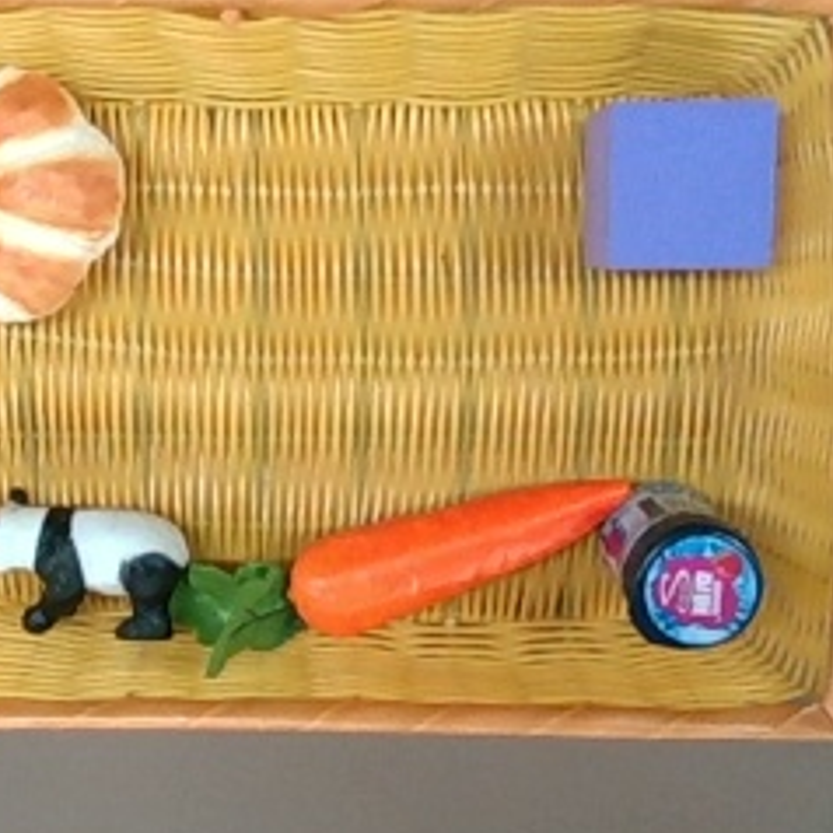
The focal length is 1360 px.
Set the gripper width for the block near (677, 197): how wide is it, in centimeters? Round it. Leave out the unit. 7
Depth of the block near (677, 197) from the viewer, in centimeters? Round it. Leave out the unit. 49
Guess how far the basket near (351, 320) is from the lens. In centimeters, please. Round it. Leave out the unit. 56
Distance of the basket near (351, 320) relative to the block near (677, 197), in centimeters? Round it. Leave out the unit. 14
